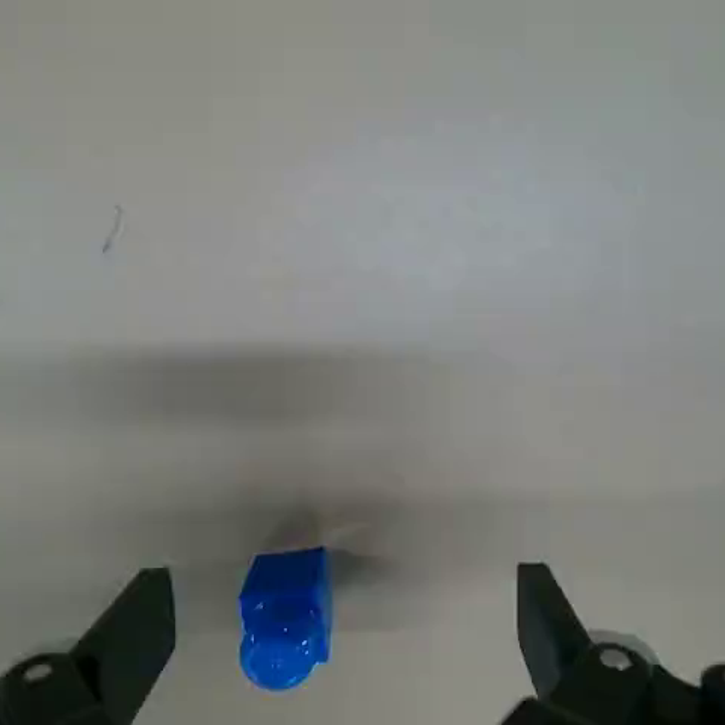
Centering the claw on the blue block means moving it 27 mm left and 35 mm down.
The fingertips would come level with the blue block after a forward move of 51 mm.
